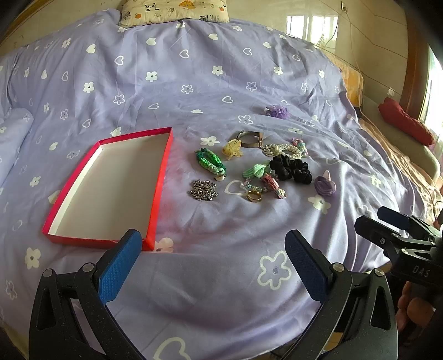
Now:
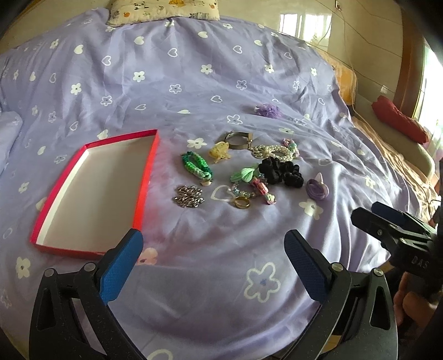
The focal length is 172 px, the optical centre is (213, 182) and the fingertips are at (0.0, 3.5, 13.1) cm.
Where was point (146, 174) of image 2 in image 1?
[162, 170]
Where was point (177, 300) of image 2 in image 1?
[193, 285]
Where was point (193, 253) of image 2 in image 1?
[208, 242]
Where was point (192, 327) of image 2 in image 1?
[207, 313]
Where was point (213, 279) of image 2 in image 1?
[227, 265]
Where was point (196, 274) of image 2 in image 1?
[212, 261]
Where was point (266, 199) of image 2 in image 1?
[277, 193]
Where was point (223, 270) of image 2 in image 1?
[238, 257]
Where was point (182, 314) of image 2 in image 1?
[197, 299]
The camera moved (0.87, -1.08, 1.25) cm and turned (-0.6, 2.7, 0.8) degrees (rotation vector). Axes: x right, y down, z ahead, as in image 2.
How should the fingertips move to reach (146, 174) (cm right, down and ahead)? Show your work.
In image 1: (162, 170)
Lens distortion: small
Without the rotation = (162, 170) rotated by (0.6, -2.7, -0.8) degrees = (153, 169)
Disparity in x = 153 - 146 = 7 px, too small to triangulate
Depth ~ 25.4 cm
Right of the camera ~ -10.4 cm
Down from the camera ~ -1.2 cm
From the fingertips = (right, down, depth) - fingertips = (-10.4, -1.2, 25.4) - (0.0, 3.5, 13.1) = (-10.4, -4.7, 12.3) cm
Between the fingers? no
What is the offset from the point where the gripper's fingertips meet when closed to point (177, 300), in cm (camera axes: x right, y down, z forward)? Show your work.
In image 1: (193, 285)
Lens distortion: too large to triangulate
Depth ~ 12.4 cm
Right of the camera ~ -3.2 cm
Down from the camera ~ 10.5 cm
From the fingertips = (right, down, depth) - fingertips = (-3.2, 10.5, 12.4) - (0.0, 3.5, 13.1) = (-3.2, 7.0, -0.7) cm
Between the fingers? no
